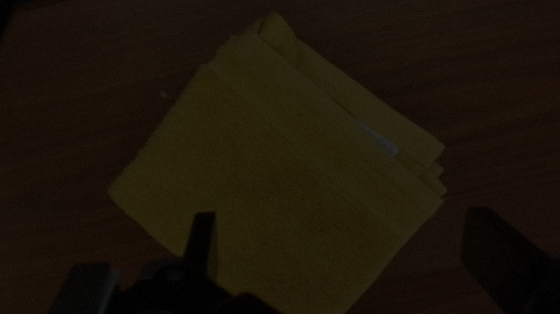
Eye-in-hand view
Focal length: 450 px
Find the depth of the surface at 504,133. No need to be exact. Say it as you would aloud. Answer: Three hundred twenty-four millimetres
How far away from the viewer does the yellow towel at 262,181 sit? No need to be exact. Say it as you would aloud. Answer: Two hundred ninety-two millimetres
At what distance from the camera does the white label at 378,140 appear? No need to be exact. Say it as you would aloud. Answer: Two hundred eighty-five millimetres
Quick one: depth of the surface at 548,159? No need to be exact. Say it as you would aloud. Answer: Three hundred twenty-nine millimetres
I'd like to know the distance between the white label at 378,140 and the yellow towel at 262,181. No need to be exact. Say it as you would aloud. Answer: Seventy-seven millimetres
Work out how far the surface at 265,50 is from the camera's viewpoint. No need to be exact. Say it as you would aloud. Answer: Two hundred fifty-nine millimetres
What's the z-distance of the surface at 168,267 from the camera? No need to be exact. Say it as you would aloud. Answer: One hundred fourteen millimetres
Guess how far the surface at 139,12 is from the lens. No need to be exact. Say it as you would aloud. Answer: Three hundred four millimetres
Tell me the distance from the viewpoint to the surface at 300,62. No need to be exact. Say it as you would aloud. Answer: Two hundred seventy-six millimetres
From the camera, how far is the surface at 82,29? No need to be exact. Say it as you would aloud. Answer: Three hundred seven millimetres
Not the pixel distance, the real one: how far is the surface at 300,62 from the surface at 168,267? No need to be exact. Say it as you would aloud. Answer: One hundred eighty-seven millimetres
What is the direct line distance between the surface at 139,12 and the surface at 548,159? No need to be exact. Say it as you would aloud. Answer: Three hundred one millimetres
